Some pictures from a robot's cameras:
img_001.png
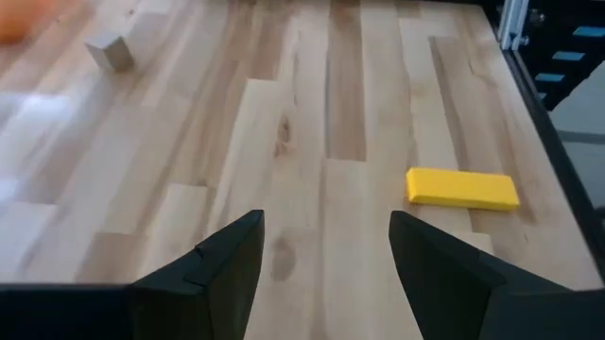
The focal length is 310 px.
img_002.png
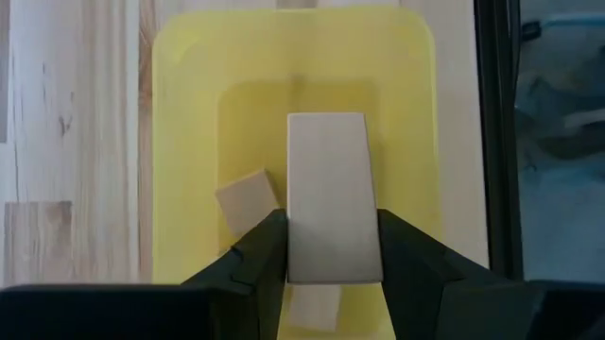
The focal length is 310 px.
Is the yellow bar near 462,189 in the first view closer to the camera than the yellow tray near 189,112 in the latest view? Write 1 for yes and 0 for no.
0

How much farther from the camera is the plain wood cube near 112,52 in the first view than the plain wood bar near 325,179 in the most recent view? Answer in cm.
23.0cm

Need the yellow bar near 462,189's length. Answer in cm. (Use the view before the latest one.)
9.5cm

